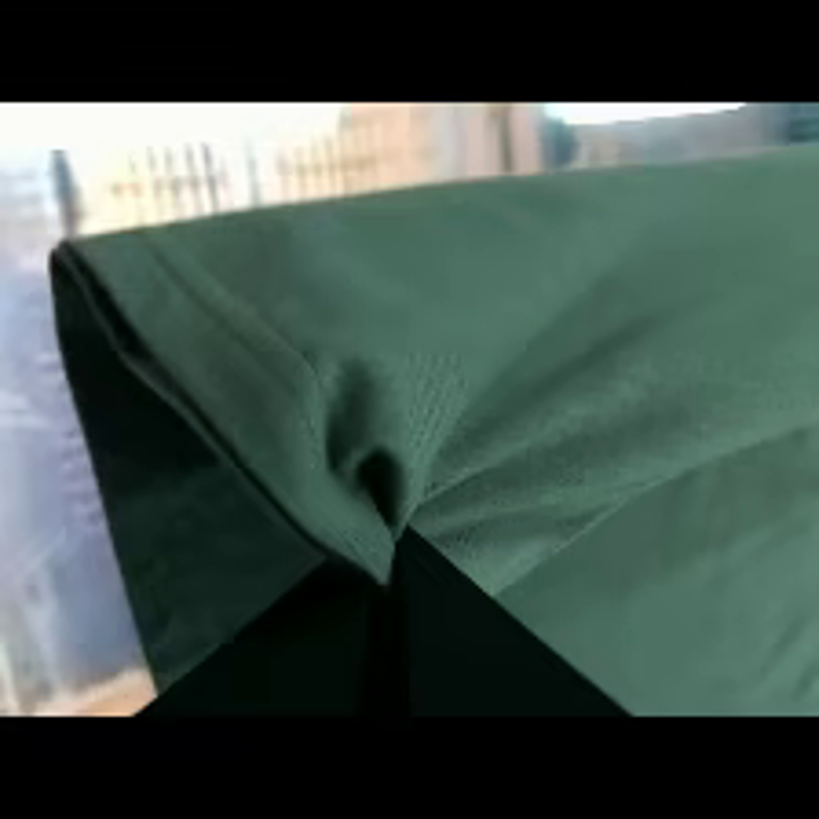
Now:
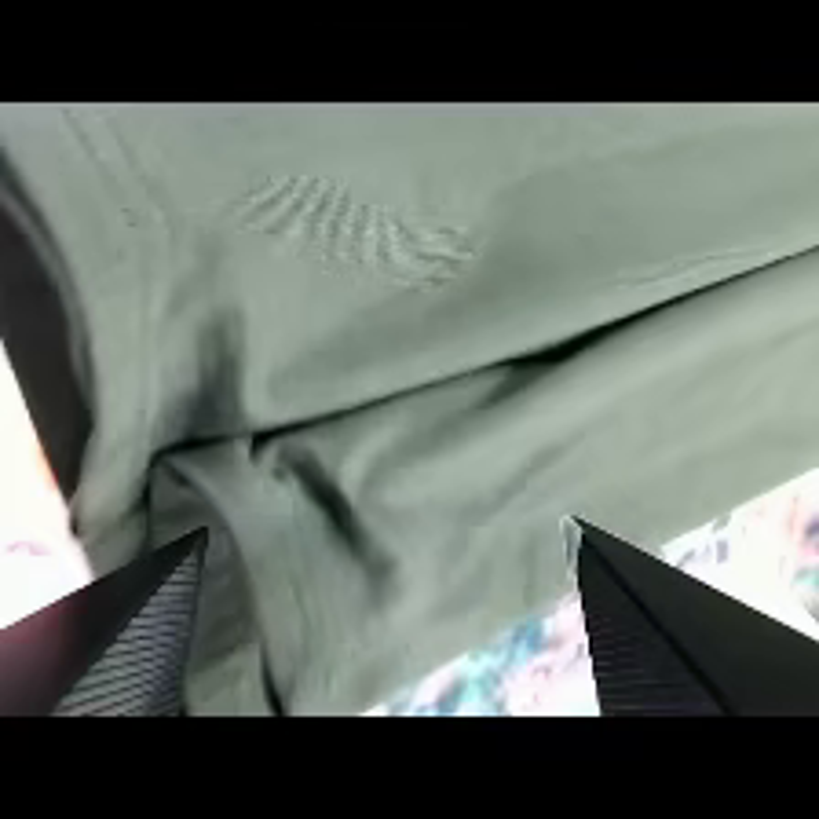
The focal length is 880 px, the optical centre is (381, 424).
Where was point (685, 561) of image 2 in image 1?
out of view
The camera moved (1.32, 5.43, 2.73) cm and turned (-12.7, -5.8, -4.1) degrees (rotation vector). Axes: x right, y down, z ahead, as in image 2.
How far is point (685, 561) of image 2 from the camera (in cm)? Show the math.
In image 1: out of view, so can't triangulate
Estimated depth ≈ 34.3 cm
